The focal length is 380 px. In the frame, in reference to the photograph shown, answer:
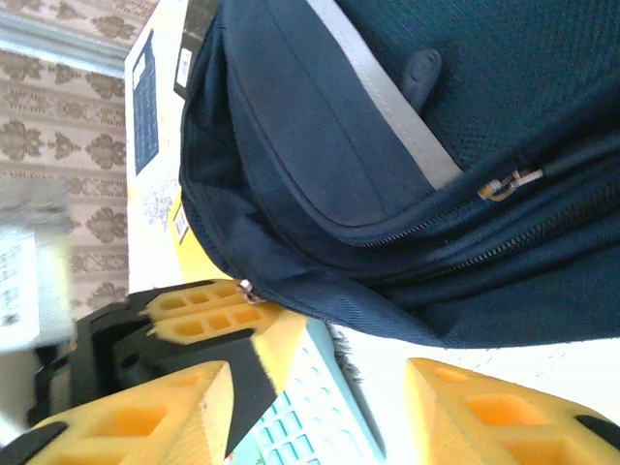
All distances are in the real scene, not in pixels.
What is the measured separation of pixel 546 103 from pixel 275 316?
0.12 m

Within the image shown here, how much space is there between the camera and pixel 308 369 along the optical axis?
0.25 meters

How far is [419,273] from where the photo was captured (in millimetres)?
129

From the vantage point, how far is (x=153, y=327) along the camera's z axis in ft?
0.47

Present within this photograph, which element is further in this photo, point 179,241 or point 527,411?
point 179,241

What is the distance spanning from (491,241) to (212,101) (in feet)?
0.54

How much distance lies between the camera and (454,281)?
124 mm

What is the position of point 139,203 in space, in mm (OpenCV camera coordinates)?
(-283, -46, 614)

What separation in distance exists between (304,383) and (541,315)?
0.18 metres

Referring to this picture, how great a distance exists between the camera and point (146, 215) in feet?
1.91

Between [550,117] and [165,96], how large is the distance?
1.670ft

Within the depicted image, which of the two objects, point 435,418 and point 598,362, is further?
point 598,362

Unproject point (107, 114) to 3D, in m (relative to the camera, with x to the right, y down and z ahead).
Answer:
(-0.399, -0.228, 0.727)

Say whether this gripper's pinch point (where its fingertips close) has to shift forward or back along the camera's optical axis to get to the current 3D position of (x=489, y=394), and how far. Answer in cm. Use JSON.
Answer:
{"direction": "back", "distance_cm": 2.2}

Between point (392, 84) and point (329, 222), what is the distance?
5.5 cm

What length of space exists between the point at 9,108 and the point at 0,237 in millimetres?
723

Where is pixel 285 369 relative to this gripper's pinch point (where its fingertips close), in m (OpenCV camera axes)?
(-0.012, 0.020, 0.059)

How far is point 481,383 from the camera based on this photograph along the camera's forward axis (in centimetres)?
7.5

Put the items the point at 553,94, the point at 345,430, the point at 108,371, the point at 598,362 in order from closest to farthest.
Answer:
the point at 553,94 → the point at 108,371 → the point at 598,362 → the point at 345,430

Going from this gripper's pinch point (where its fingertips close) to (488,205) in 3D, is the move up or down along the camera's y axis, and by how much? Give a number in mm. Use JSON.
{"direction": "up", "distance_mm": 43}

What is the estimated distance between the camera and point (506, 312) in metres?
0.11

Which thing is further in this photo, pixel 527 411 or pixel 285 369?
pixel 285 369

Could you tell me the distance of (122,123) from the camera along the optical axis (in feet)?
2.44

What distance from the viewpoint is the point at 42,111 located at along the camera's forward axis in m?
0.66

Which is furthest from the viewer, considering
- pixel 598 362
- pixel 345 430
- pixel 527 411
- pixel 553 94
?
pixel 345 430

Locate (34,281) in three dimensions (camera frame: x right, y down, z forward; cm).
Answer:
(-7.3, 1.3, 9.8)

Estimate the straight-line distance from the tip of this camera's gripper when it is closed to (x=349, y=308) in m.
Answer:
0.04
